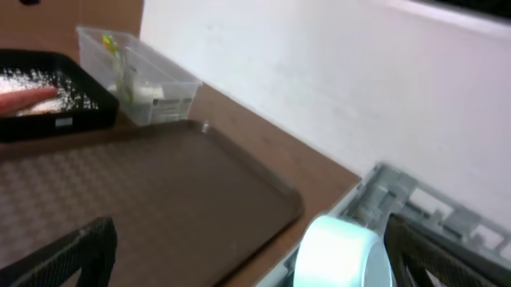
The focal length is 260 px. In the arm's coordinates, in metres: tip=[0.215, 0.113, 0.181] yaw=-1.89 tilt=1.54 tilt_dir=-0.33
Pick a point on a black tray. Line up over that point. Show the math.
Black tray: pixel (75, 119)
Spot straight below the gripper: below the image
Error right in the image ~ -0.245 m
Error up in the image ~ 0.302 m
Image right, in the arm's axes = (cos(yaw), sin(yaw)) = (cos(-1.89), sin(-1.89)) = (-0.314, -0.949)
Image up, in the arm's axes = (-sin(yaw), cos(yaw)) = (0.949, -0.314)
Move = error right * image right + error up * image up = -0.245 * (-0.314, -0.949) + 0.302 * (0.949, -0.314) = (0.364, 0.138) m
Goal = tip + move = (0.215, 0.113) + (0.364, 0.138) = (0.579, 0.251) m
Distance to move = sqrt(0.364**2 + 0.138**2) = 0.389 m
Lined up already (within 0.02 m)? 0.389 >= 0.02, so no
